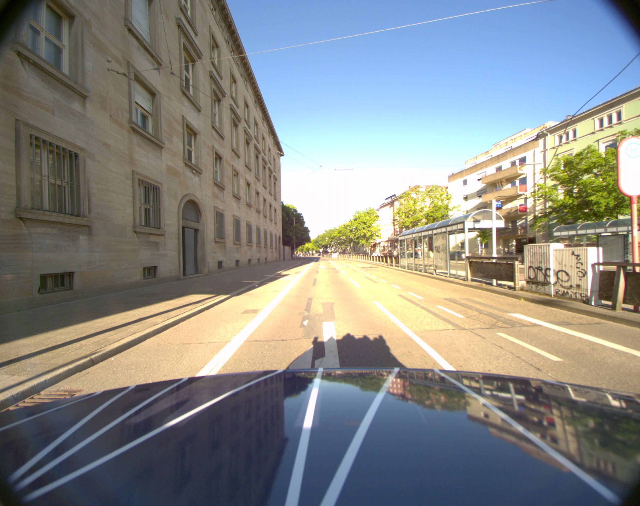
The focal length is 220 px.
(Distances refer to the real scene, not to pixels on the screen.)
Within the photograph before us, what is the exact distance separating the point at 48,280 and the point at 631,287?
13.8 meters

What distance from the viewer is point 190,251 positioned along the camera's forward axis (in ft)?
42.8

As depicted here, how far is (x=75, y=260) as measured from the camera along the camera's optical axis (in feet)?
22.3

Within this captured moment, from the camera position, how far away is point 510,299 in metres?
6.71

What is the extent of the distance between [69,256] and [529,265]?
1357 cm

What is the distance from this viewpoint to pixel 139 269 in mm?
9139

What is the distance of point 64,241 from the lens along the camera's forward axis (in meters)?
6.54

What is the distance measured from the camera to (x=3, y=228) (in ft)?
17.3

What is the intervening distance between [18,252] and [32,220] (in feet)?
2.77

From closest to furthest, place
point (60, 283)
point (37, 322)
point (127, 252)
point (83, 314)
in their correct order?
point (37, 322) → point (83, 314) → point (60, 283) → point (127, 252)

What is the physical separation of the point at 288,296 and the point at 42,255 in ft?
22.8

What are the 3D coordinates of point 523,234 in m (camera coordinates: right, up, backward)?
(27.06, 2.84, -30.05)

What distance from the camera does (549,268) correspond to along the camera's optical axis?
6061mm

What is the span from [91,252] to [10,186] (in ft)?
8.02

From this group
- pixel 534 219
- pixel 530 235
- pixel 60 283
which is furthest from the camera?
pixel 530 235

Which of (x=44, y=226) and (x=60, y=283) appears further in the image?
(x=60, y=283)

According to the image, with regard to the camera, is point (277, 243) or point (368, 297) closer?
point (368, 297)

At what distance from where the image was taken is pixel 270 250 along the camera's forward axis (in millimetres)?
31903

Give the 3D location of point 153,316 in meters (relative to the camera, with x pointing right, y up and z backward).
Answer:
(-4.41, -1.60, -5.91)

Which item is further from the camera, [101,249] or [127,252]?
[127,252]

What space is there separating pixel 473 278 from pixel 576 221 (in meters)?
23.9

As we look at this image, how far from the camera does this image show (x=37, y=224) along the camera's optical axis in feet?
19.0

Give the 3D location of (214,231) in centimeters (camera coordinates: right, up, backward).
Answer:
(-734, 164, -1545)
